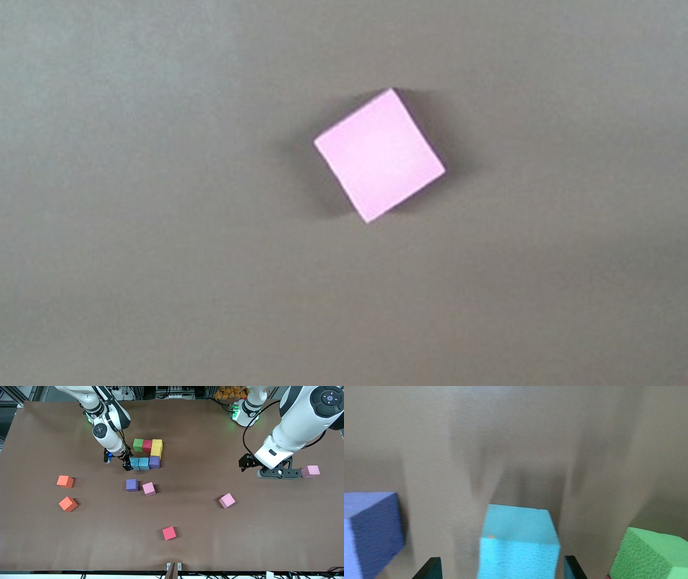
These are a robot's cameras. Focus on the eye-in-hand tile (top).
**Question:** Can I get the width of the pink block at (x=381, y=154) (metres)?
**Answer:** 0.060

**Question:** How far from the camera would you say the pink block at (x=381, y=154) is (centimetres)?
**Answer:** 49.4

